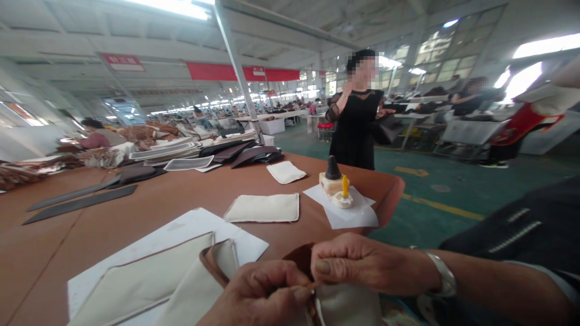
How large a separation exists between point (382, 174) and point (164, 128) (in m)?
2.284

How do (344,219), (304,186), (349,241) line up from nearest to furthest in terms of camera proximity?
(349,241) < (344,219) < (304,186)

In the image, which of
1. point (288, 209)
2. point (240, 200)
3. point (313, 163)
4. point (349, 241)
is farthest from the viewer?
point (313, 163)

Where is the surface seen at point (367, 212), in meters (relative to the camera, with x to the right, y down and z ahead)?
(0.289, 0.239, 0.541)

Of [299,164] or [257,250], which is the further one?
[299,164]

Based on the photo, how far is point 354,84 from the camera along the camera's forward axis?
3.610 feet

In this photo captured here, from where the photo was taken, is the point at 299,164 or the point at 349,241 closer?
the point at 349,241

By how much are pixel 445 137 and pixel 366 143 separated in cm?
238.3

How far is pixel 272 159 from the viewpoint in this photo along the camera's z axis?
113.6cm

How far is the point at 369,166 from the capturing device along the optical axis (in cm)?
139.8

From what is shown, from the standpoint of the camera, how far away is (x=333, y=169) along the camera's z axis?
595 mm

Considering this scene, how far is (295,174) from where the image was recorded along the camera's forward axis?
85.0cm

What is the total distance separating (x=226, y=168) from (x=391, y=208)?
117.7 cm

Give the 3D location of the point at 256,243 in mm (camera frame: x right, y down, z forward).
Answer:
(-114, 344, 467)

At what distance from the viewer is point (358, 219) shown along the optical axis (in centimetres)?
51.3

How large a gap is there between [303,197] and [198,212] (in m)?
0.487

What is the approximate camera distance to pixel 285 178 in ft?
2.731

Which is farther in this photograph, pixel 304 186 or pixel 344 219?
pixel 304 186

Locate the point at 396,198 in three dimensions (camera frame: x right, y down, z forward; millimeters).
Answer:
(616, 259, 832)

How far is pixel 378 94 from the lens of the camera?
1.088 metres

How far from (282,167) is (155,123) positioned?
1.757 m

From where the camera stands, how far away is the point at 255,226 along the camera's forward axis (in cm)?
53.9

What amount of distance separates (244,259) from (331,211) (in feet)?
1.140
